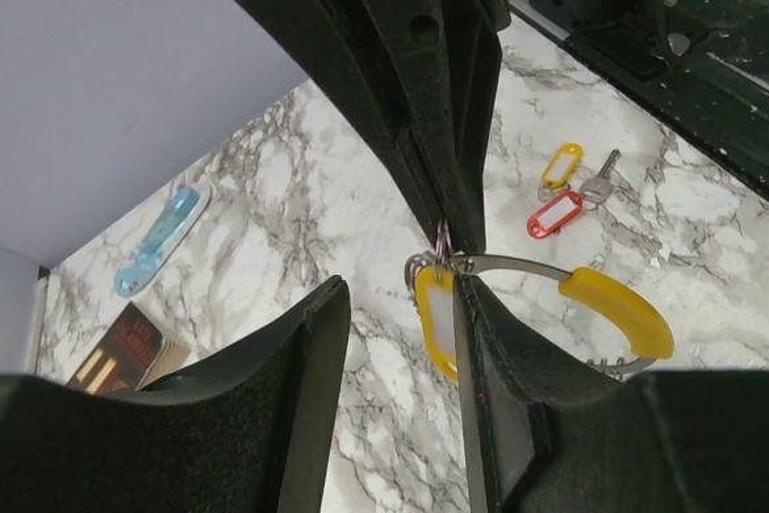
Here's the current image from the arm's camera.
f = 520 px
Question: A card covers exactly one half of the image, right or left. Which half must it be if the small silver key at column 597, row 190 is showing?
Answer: left

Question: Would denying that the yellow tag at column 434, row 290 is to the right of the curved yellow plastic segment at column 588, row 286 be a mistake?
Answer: no

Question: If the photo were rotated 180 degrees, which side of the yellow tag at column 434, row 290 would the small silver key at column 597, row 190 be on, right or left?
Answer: left

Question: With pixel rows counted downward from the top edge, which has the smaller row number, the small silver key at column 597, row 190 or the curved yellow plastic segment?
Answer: the small silver key

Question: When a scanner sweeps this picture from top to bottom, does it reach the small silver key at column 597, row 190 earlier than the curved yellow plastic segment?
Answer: yes

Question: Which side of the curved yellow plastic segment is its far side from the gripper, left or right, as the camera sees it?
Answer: right

